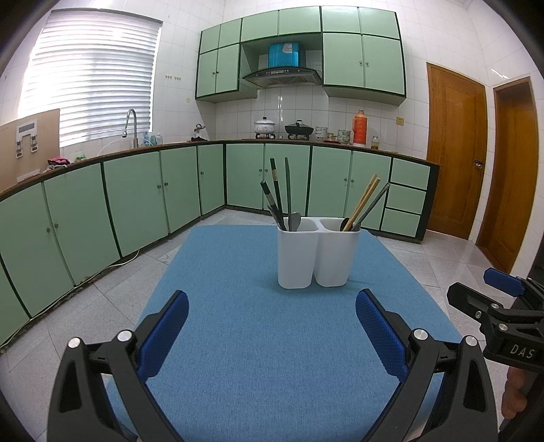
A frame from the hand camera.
distance from camera to the white two-compartment utensil holder:
0.4 m
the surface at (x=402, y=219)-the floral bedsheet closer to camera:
not in the image
more distant of the surface at (x=277, y=400) / the surface at (x=387, y=89):
the surface at (x=387, y=89)
red flask position in the image:
(x=359, y=127)
sink tap pixel:
(x=135, y=128)
the surface at (x=420, y=101) depth estimate:
1.5 m
